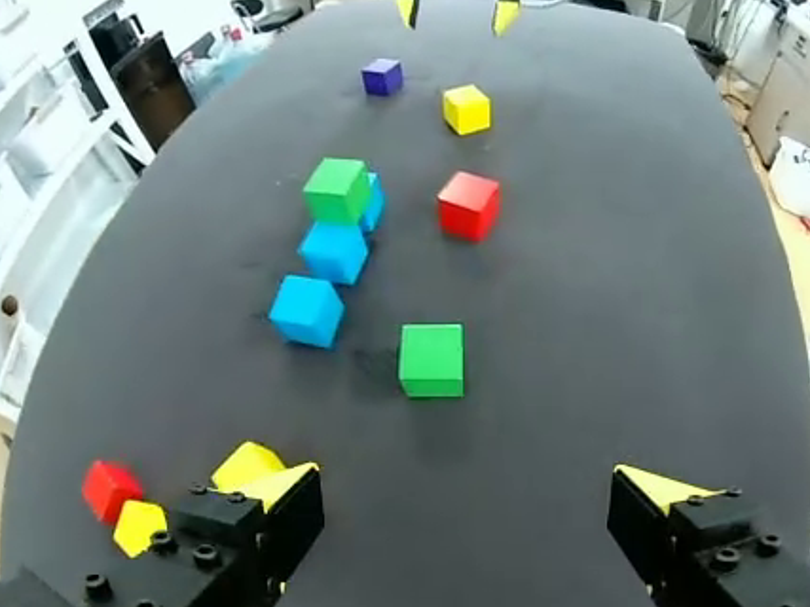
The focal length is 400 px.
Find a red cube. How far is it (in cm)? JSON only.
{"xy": [469, 202], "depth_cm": 24.4}
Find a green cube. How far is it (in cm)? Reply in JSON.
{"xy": [431, 346], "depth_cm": 20.1}
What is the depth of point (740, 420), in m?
0.201
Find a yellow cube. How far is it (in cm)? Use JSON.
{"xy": [465, 107], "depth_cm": 29.9}
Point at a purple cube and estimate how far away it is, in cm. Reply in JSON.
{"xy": [384, 74], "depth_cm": 33.7}
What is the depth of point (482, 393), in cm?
21.7
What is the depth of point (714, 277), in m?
0.250
